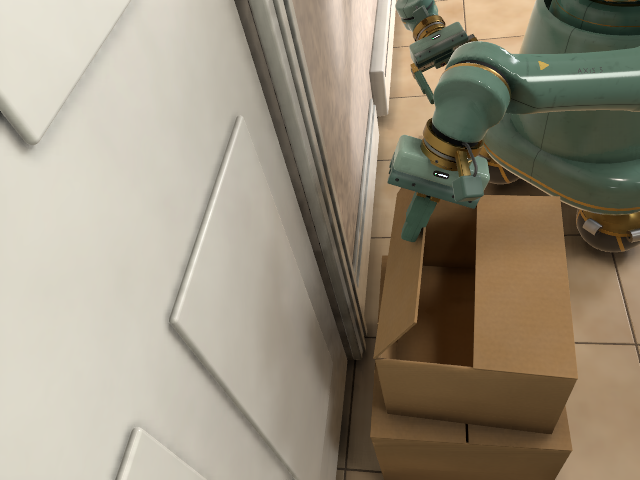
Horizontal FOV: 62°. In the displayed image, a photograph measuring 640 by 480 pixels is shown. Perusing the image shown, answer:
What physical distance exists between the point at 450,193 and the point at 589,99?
17.5 centimetres

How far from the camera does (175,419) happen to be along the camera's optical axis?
426 mm

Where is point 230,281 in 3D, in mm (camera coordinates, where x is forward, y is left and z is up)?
(522, 88, -41)

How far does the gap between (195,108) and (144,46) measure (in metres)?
0.087

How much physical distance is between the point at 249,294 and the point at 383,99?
1.218 m

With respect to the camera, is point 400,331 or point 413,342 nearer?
point 400,331

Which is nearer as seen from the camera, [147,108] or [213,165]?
[147,108]

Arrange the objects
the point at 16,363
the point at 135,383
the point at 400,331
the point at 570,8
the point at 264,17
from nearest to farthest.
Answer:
the point at 16,363 → the point at 135,383 → the point at 264,17 → the point at 400,331 → the point at 570,8

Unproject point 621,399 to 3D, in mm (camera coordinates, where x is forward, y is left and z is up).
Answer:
(1077, -610, -322)

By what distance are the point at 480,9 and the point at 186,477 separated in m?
2.068

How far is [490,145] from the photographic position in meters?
1.306

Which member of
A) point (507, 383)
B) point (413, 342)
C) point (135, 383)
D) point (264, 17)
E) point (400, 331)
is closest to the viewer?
point (135, 383)

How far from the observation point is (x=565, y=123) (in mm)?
1098

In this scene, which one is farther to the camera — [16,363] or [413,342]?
[413,342]

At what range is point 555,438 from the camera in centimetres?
80.0

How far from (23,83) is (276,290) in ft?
1.442

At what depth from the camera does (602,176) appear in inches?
43.80

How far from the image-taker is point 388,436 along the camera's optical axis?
84.6 centimetres

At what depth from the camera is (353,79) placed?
1291mm

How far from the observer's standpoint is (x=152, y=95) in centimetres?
39.8

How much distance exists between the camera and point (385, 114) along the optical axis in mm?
1698

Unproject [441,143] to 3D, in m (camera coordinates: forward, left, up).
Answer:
(0.590, -0.135, 0.107)

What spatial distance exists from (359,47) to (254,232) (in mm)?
966
